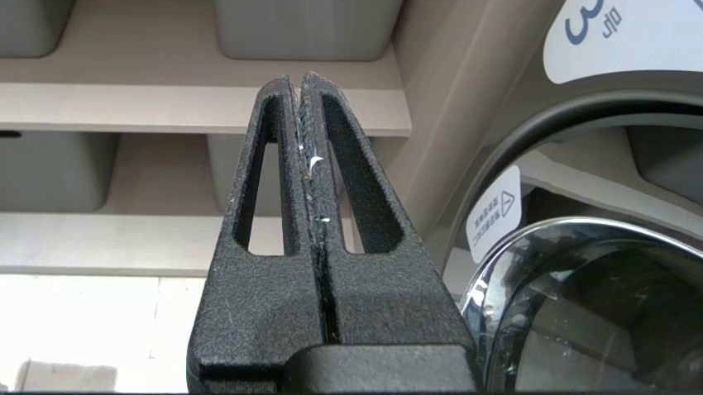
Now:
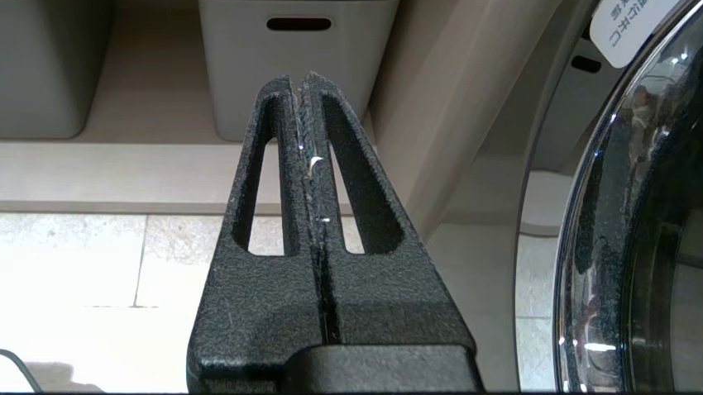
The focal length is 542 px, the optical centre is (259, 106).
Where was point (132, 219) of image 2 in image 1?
[147, 281]
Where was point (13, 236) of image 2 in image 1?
[48, 296]
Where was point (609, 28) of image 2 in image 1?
[474, 231]
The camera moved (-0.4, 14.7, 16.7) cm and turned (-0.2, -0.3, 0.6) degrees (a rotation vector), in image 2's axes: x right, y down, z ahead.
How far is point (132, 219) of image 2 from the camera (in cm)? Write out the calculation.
In image 1: (147, 281)
Lens distortion: small
With the camera's turn undone = (147, 281) rotated by (0.2, 0.3, -0.6) degrees = (152, 280)
Disparity in y = 280 - 219 = 61 px
Pixels from centre = 280 - 106 = 174 px
Depth = (focal length * move down - pixels from centre * move ahead) / disparity = (542 * 14.7 - 174 * 16.7) / 61 = (7967.4 - 2905.8) / 61 = 5061.6 / 61 = 83.0 cm
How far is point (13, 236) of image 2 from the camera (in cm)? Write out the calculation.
In image 1: (48, 296)
Lens distortion: small
With the camera's turn undone = (48, 296) rotated by (0.2, 0.3, -0.6) degrees = (53, 296)
Disparity in y = 296 - 236 = 60 px
Pixels from centre = 296 - 106 = 190 px
Depth = (focal length * move down - pixels from centre * move ahead) / disparity = (542 * 14.7 - 190 * 16.7) / 60 = (7967.4 - 3173) / 60 = 4794.4 / 60 = 79.9 cm
